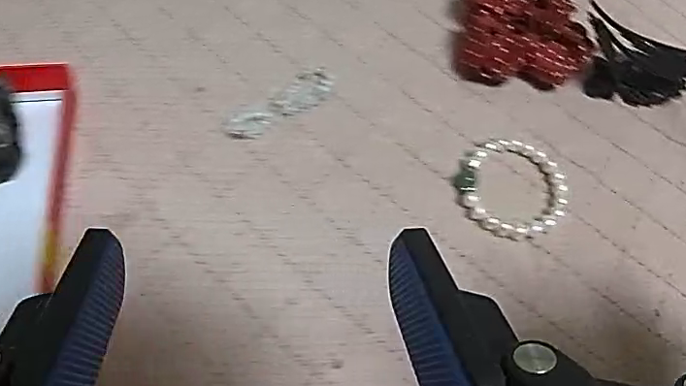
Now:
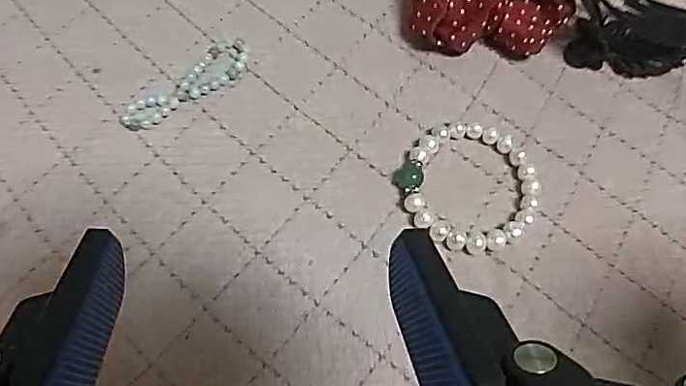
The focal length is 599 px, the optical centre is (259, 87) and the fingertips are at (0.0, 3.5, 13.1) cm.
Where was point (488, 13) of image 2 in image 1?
[524, 51]
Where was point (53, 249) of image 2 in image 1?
[172, 236]
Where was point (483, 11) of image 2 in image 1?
[520, 49]
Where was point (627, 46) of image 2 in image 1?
[634, 79]
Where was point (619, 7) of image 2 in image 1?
[629, 48]
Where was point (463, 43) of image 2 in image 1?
[503, 75]
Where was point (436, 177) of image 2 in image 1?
[485, 180]
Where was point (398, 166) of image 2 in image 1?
[456, 171]
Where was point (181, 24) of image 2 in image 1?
[272, 53]
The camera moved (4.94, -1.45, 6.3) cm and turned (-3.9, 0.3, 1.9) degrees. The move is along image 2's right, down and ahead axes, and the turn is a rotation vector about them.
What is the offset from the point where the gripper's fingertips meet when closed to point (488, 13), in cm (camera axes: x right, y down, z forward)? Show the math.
Same point in image 1: (524, 51)
Lens distortion: too large to triangulate
Depth: about 29.9 cm
Right of the camera: about 12.2 cm
Down from the camera: about -4.0 cm
From the fingertips = (right, down, depth) - fingertips = (12.2, -4.0, 29.9) - (0.0, 3.5, 13.1) = (12.2, -7.5, 16.8) cm
Is that point where the fingertips would close? no
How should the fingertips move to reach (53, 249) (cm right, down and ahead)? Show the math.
Same point in image 1: (172, 236)
Lens distortion: too large to triangulate
Depth: about 25.5 cm
Right of the camera: about -9.4 cm
Down from the camera: about 7.4 cm
From the fingertips = (right, down, depth) - fingertips = (-9.4, 7.4, 25.5) - (0.0, 3.5, 13.1) = (-9.4, 3.9, 12.4) cm
Is that point where the fingertips would close? no
